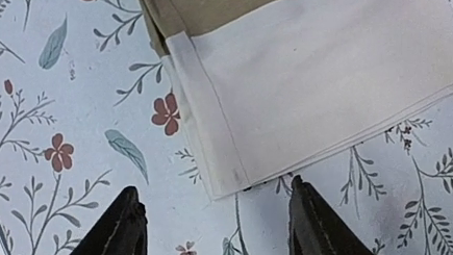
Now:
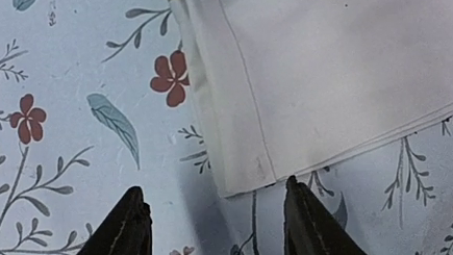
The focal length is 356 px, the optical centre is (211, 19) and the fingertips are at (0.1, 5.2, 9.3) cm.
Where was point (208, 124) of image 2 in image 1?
[196, 146]
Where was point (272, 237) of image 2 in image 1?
[253, 231]
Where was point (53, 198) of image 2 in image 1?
[83, 212]
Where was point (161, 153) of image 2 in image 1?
[164, 171]
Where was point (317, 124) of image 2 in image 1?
[279, 141]
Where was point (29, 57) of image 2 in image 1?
[56, 105]
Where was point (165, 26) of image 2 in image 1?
[159, 75]
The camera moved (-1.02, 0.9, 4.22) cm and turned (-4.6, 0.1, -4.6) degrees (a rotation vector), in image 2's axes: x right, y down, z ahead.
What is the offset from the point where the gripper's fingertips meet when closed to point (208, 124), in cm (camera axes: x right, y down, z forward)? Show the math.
Match in image 1: (196, 146)
Lens distortion: too large to triangulate
Depth by eye ≈ 12.1 cm
Right of the camera = (x - centre x) × depth / focal length = (208 - 211) × 12.1 / 356 = -0.1 cm
Down from the camera = (y - centre y) × depth / focal length = (124 - 19) × 12.1 / 356 = 3.6 cm
Offset = (right, down, depth) - fingertips = (-0.1, 3.6, 12.1) - (0.1, 5.2, 9.3) = (-0.2, -1.6, 2.8) cm
Would the fingertips close on that exact spot? no
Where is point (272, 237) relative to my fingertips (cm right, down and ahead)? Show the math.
Match in image 1: (253, 231)
Lens distortion: large, but it has little effect on this depth
Without the rotation = (253, 231) rotated by (4.6, -0.1, 4.6) degrees = (235, 196)
Disparity in y = 196 - 237 = -41 px
Pixels from centre = 196 - 19 = 177 px
Depth = (focal length × move down - pixels from centre × move ahead) / disparity = (356 × 0.9 - 177 × 4.22) / (-41) = (320.4 - 746.94) / (-41) = -426.54 / (-41) = 10.4 cm
Right of the camera ≈ 2.0 cm
Down from the camera ≈ 7.4 cm
Offset = (right, down, depth) - fingertips = (2.0, 7.4, 10.4) - (0.1, 5.2, 9.3) = (1.9, 2.2, 1.1) cm
Would the fingertips close on that exact spot? no
